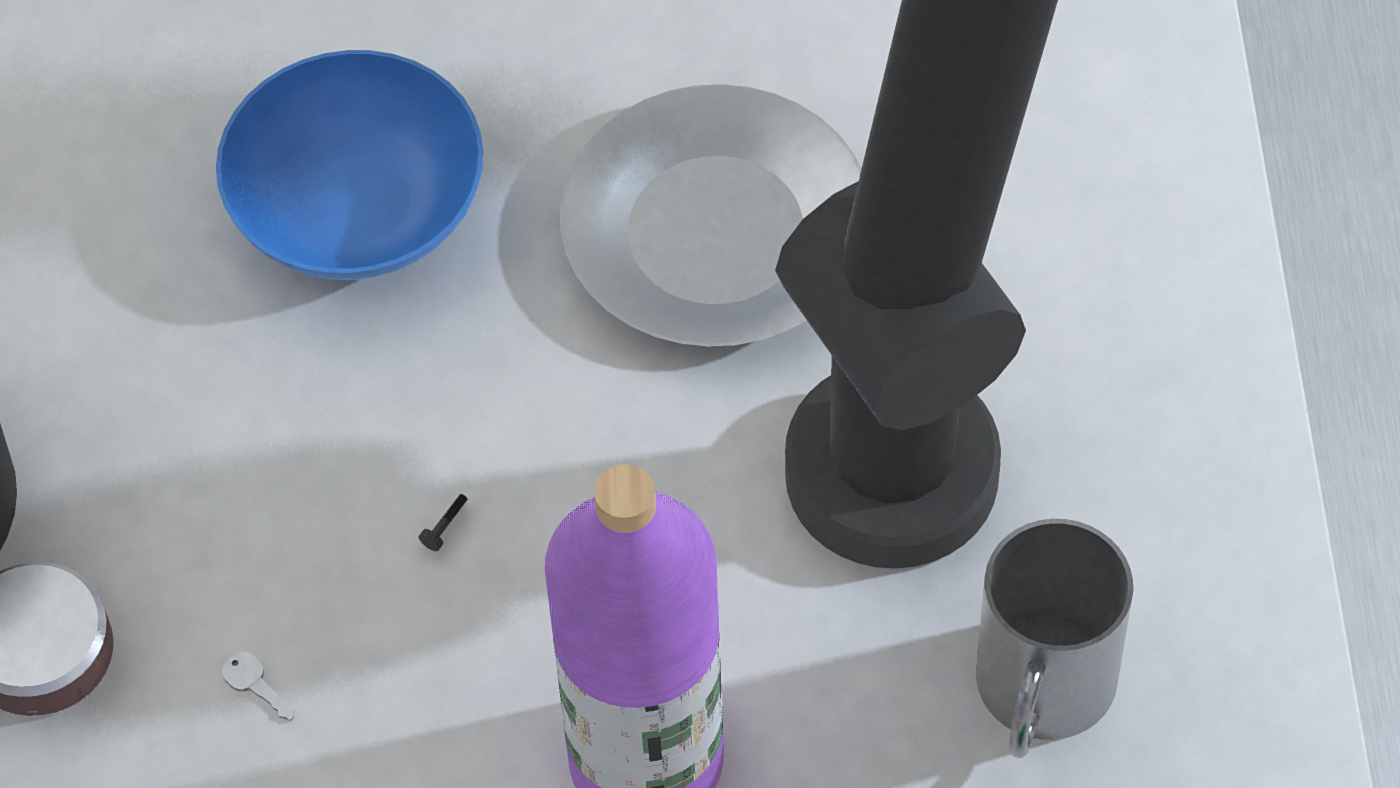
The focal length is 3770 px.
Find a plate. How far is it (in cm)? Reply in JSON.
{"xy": [699, 210], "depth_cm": 230.3}
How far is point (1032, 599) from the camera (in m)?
2.143
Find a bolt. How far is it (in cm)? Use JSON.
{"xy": [434, 535], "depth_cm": 218.3}
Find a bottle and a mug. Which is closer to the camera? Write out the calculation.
Bottle: at (637, 638), depth ≈ 190.1 cm
Mug: at (1058, 607), depth ≈ 215.2 cm
Compare the depths: 190.1 < 215.2
Closer: bottle
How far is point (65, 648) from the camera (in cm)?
212.8
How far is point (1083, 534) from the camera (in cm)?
207.0
